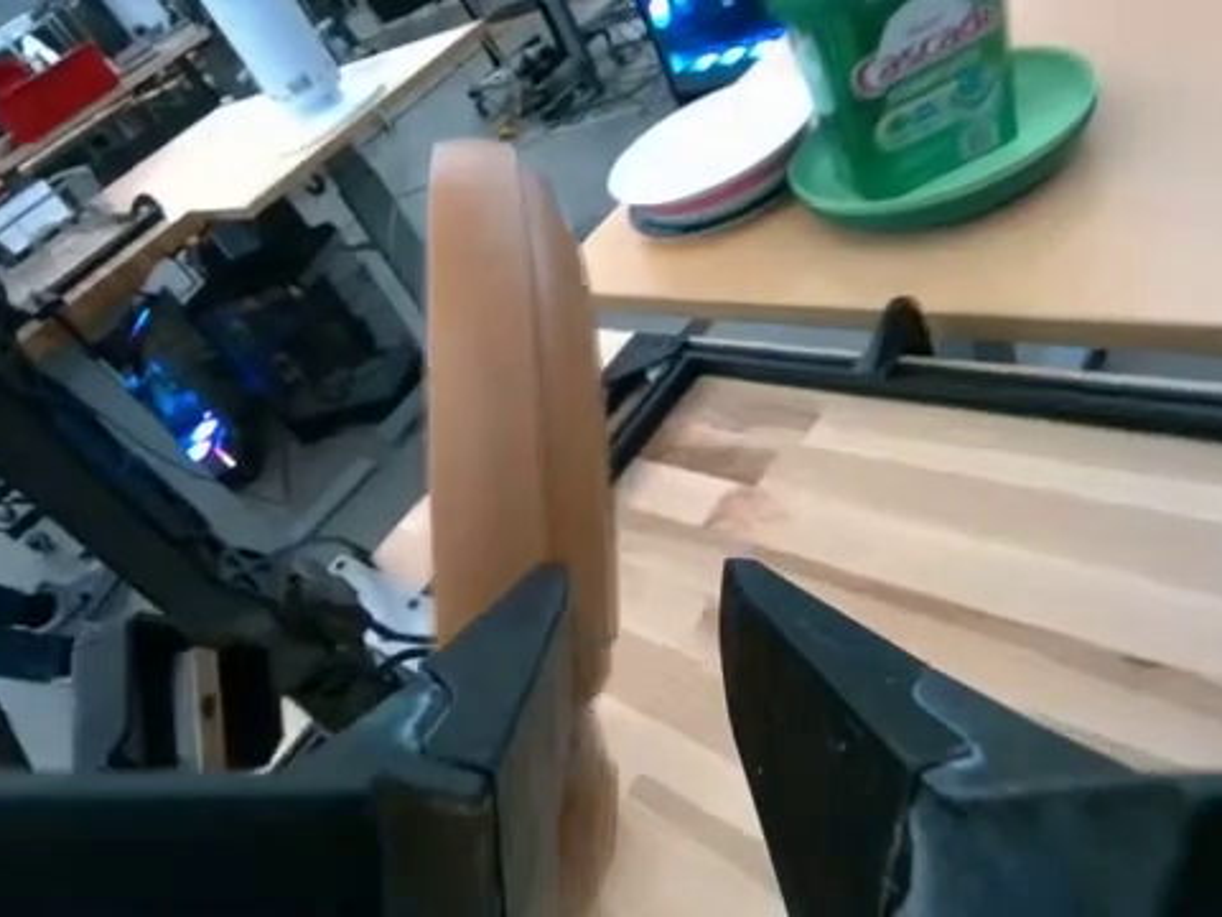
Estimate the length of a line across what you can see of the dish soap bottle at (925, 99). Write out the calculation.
Real size ≈ 16.2 cm
Edges: (813, 99), (1011, 99)
Size in the image = 1011 - 813 = 198 px
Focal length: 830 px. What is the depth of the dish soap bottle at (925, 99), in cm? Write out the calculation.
Distance from the camera = focal length · real size / size in the image = 830 · 16.2 / 198 = 67.9 cm
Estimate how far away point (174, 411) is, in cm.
266.3
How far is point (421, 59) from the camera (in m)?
2.004
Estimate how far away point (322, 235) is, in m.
2.474
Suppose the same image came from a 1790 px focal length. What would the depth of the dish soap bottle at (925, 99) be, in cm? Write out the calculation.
Distance from the camera = focal length · real size / size in the image = 1790 · 16.2 / 198 = 146.5 cm
